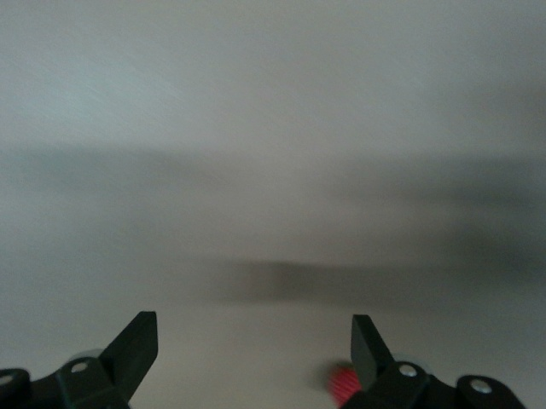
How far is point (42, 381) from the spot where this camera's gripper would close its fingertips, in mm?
88

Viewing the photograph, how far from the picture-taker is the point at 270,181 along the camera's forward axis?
0.226m

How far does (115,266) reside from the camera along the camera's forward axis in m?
0.244

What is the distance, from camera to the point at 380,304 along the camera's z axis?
0.795 ft

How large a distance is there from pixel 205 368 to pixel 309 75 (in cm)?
23.1

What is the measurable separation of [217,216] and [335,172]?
0.287ft

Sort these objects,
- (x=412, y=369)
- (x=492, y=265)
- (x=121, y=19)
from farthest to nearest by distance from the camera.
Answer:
(x=492, y=265) > (x=121, y=19) > (x=412, y=369)

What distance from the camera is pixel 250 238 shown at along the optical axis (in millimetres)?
235

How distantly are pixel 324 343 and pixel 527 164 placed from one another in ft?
0.619

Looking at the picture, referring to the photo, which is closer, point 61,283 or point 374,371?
point 374,371

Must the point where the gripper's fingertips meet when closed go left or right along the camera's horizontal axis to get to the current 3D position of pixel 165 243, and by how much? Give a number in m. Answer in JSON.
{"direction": "left", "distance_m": 0.069}

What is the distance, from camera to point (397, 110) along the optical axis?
213mm

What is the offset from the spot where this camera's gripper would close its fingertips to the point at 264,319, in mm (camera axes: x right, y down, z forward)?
(2, 22, 84)

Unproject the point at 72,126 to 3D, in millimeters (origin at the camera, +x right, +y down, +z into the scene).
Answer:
(-138, -56, 223)

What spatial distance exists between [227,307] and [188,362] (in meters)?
0.059

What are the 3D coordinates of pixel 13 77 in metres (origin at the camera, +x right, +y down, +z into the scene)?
(-0.174, -0.087, 0.217)

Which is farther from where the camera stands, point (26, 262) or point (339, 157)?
point (26, 262)

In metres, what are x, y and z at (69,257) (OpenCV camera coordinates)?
(-0.153, 0.037, 0.244)

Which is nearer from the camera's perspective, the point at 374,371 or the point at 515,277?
the point at 374,371

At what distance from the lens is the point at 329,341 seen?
25.1 centimetres

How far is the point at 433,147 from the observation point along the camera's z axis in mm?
217

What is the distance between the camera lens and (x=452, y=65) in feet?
0.676

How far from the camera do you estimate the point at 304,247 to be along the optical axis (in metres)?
0.235

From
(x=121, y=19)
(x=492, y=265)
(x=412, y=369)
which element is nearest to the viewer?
(x=412, y=369)

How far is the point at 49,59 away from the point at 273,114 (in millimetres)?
150

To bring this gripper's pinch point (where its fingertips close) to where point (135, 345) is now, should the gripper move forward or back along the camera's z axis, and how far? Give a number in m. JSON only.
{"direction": "back", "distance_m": 0.037}

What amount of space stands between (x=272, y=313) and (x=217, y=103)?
15.5cm
